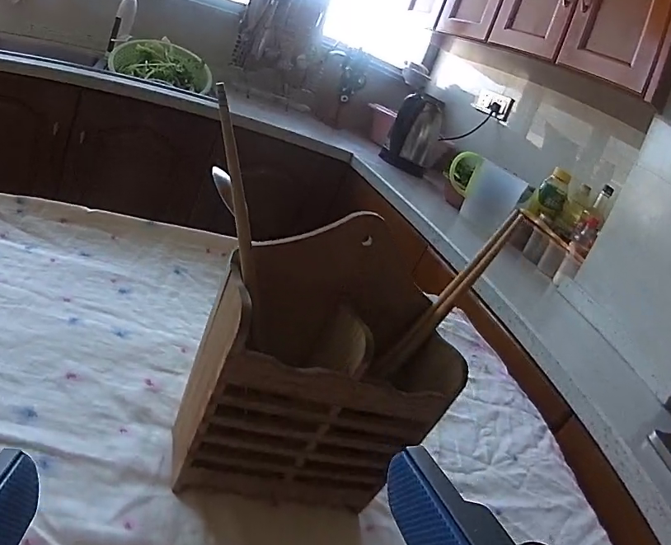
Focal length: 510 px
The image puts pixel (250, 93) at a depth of 1563 mm.
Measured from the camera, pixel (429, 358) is 324 mm away.
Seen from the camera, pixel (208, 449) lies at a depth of 272 mm.
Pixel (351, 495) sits 327 mm from the camera.
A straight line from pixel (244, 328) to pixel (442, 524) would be 166 mm long.
